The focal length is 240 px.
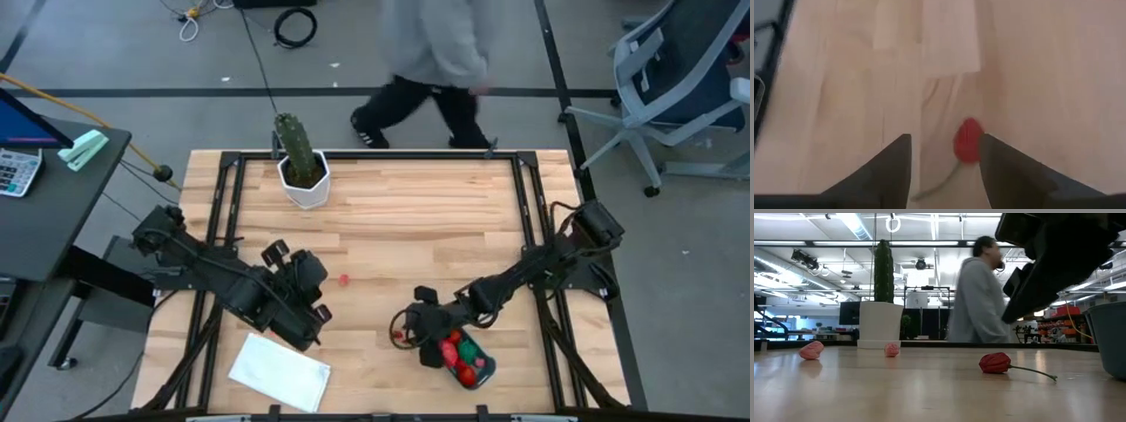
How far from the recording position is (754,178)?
19.0 centimetres

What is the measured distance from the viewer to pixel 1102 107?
15.9 centimetres

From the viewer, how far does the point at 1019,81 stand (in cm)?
17.6

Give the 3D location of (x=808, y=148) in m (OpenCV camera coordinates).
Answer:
(-0.107, 0.036, 0.190)

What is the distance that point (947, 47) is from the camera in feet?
0.651

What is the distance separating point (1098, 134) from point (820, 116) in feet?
0.677

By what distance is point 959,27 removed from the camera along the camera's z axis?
20.4cm

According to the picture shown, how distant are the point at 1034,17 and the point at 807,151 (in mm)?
212

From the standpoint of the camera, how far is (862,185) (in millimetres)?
60

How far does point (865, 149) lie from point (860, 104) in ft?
0.127

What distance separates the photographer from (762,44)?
0.234 m

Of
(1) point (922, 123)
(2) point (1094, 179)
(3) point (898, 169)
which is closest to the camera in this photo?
(3) point (898, 169)

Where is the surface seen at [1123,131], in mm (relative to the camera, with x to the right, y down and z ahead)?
(111, 16, 152)

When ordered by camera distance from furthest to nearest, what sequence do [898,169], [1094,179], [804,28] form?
[804,28]
[1094,179]
[898,169]

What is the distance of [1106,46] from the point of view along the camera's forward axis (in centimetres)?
17.3

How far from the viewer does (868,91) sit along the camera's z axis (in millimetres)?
198

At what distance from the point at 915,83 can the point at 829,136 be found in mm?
83

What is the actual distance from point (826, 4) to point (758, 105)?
12.4 centimetres

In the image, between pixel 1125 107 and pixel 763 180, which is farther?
pixel 763 180

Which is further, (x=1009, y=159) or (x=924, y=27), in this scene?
(x=924, y=27)

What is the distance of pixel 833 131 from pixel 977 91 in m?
0.119

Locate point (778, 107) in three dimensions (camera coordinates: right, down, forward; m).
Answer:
(-0.150, 0.003, 0.211)

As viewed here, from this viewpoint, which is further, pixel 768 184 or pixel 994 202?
pixel 768 184
